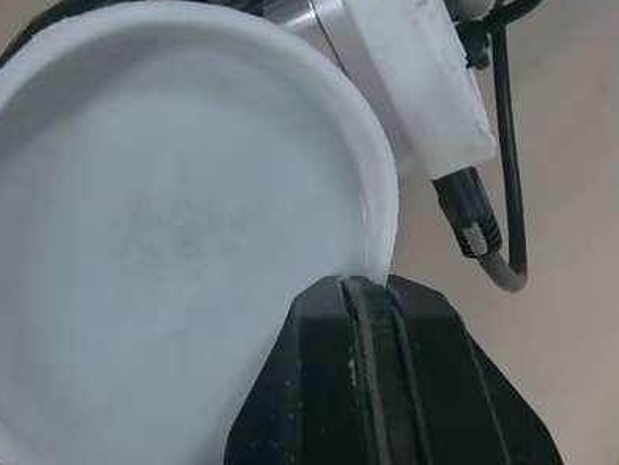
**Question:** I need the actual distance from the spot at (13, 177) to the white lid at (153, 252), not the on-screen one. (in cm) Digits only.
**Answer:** 2.4

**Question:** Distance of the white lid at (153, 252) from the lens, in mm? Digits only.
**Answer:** 101

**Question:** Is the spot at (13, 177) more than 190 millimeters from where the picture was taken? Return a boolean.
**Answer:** False

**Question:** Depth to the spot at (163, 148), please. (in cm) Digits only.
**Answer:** 9.7

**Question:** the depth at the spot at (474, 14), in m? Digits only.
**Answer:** 0.174

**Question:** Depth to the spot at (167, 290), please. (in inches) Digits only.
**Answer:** 4.0

